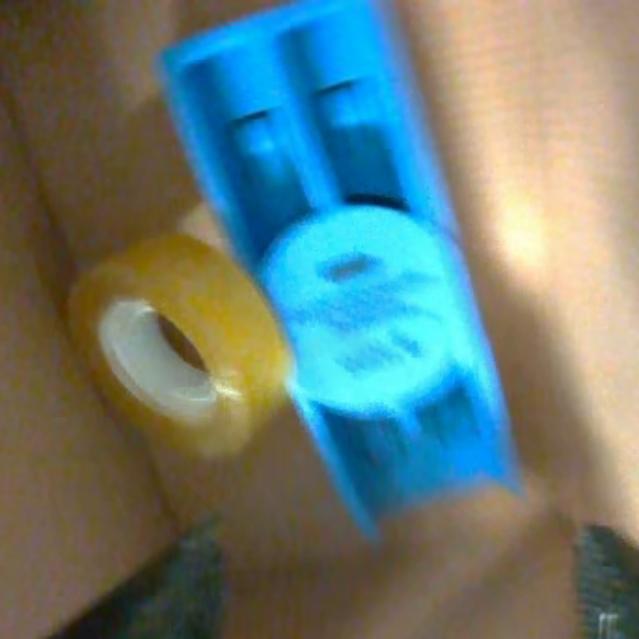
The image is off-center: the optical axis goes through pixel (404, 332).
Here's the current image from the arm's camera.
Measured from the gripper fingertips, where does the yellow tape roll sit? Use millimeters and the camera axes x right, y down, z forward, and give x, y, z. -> (-56, -16, 69)
